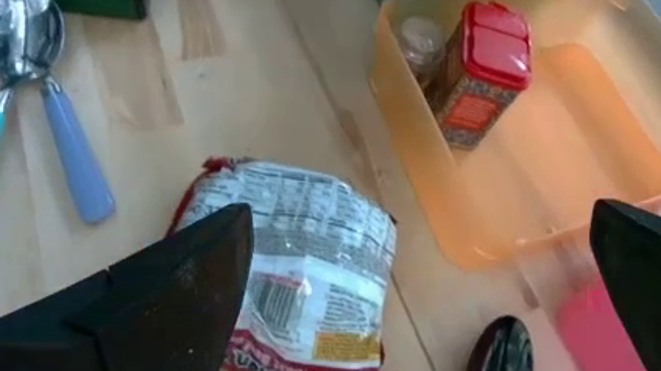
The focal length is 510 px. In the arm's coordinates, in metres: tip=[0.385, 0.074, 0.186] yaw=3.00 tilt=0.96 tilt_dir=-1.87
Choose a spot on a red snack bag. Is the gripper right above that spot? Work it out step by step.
Red snack bag: pixel (304, 340)
Going straight down, the gripper lands at: (333, 368)
Error right in the picture ≈ -0.015 m
Error up in the picture ≈ 0.011 m
Picture right, in the arm's axes = (cos(yaw), sin(yaw)) = (cos(3.00), sin(3.00)) = (-0.990, 0.141)
Picture up, in the arm's axes = (-sin(yaw), cos(yaw)) = (-0.141, -0.990)
Move = error right × picture right + error up × picture up = -0.015 × (-0.990, 0.141) + 0.011 × (-0.141, -0.990) = (0.013, -0.013) m
New position = tip + move = (0.385, 0.074) + (0.013, -0.013) = (0.398, 0.061) m
Distance to move = √(0.013² + (-0.013)²) = 0.018 m
Lined up (within 0.02 m)? 0.018 < 0.02, so yes
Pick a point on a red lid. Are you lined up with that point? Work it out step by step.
Red lid: pixel (494, 28)
Going straight down, the gripper lands at: (333, 368)
Error right in the picture ≈ 0.087 m
Error up in the picture ≈ 0.200 m
Picture right, in the arm's axes = (cos(yaw), sin(yaw)) = (cos(3.00), sin(3.00)) = (-0.990, 0.141)
Picture up, in the arm's axes = (-sin(yaw), cos(yaw)) = (-0.141, -0.990)
Move = error right × picture right + error up × picture up = 0.087 × (-0.990, 0.141) + 0.200 × (-0.141, -0.990) = (-0.114, -0.186) m
New position = tip + move = (0.385, 0.074) + (-0.114, -0.186) = (0.271, -0.112) m
Distance to move = √((-0.114)² + (-0.186)²) = 0.218 m
Lined up (within 0.02 m)? 0.218 ≥ 0.02, so no
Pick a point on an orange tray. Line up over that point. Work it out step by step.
Orange tray: pixel (619, 130)
Going straight down, the gripper lands at: (333, 368)
Error right in the picture ≈ 0.241 m
Error up in the picture ≈ 0.207 m
Picture right, in the arm's axes = (cos(yaw), sin(yaw)) = (cos(3.00), sin(3.00)) = (-0.990, 0.141)
Picture up, in the arm's axes = (-sin(yaw), cos(yaw)) = (-0.141, -0.990)
Move = error right × picture right + error up × picture up = 0.241 × (-0.990, 0.141) + 0.207 × (-0.141, -0.990) = (-0.268, -0.171) m
New position = tip + move = (0.385, 0.074) + (-0.268, -0.171) = (0.117, -0.097) m
Distance to move = √((-0.268)² + (-0.171)²) = 0.318 m
Lined up already (within 0.02 m)? 0.318 ≥ 0.02, so no
